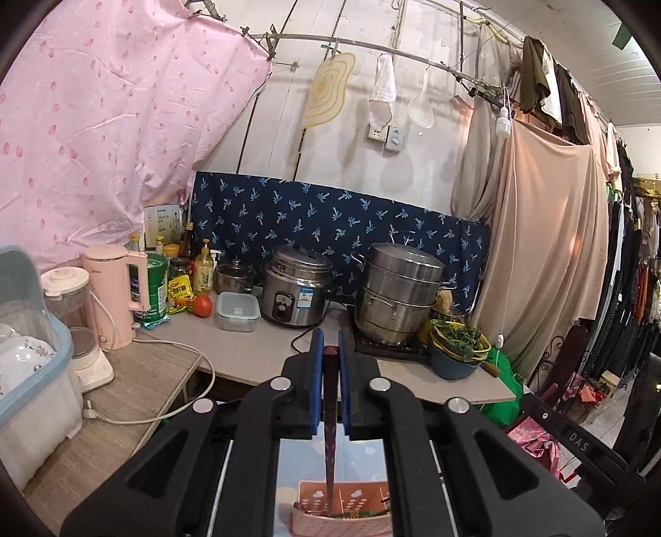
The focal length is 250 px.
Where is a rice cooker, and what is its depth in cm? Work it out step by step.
Location: (297, 274)
Endpoints: (264, 283), (330, 290)
Size in pixels = sqrt((330 - 264)**2 + (290 - 283)**2) = 66 px
Physical size ~ 23.5 cm
Depth = focal length * physical size / size in pixels = 250 * 23.5 / 66 = 89.0 cm
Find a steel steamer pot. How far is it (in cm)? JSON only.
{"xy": [403, 278], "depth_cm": 76.5}
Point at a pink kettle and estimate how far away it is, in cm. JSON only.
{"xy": [113, 312], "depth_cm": 43.9}
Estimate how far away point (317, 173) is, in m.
1.134
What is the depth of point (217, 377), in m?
0.612
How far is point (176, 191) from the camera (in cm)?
91.2
